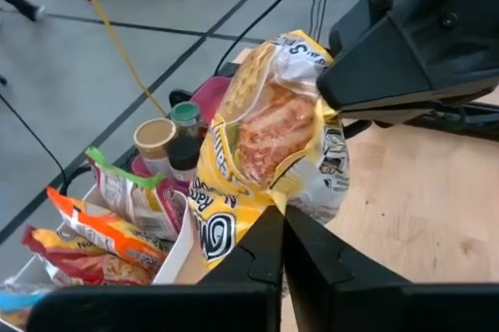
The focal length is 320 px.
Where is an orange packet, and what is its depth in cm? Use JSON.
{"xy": [116, 235], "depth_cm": 31.3}
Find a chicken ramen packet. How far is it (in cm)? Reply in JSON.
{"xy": [137, 195], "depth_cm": 35.2}
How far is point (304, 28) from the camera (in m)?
2.596
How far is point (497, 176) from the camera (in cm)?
46.6
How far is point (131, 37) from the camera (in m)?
2.786
